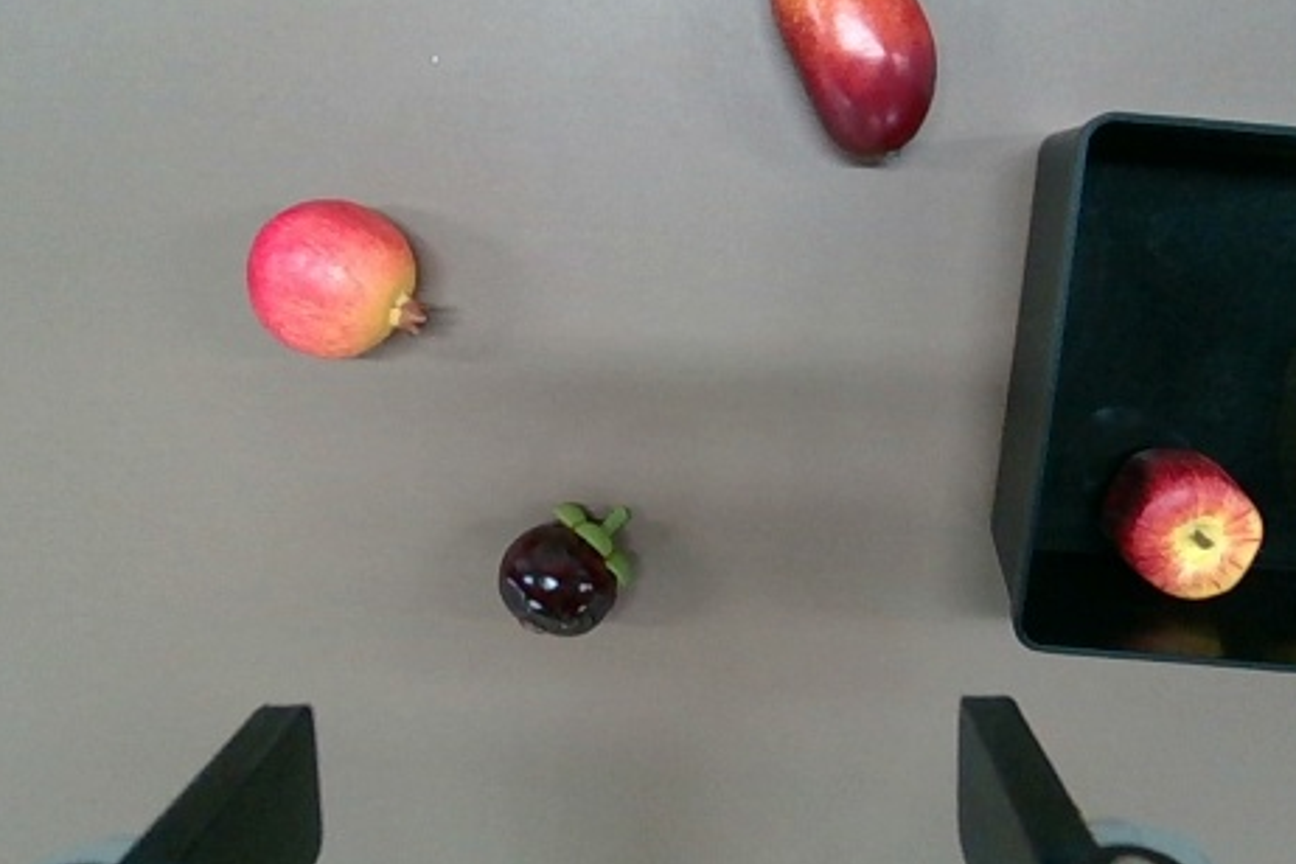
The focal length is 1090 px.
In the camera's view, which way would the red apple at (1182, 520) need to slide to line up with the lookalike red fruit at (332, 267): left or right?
left
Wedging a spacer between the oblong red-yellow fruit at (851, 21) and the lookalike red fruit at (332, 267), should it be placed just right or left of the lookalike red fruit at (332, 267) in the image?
right
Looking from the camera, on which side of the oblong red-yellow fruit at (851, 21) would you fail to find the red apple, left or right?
left
